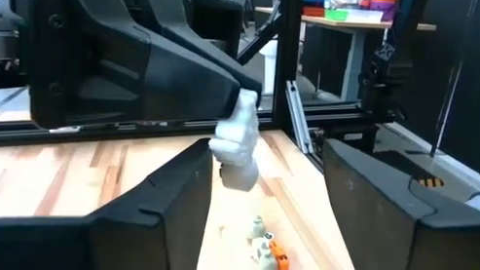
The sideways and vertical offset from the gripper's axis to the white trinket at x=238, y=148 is 11 millimetres to the left and 7 millimetres up.
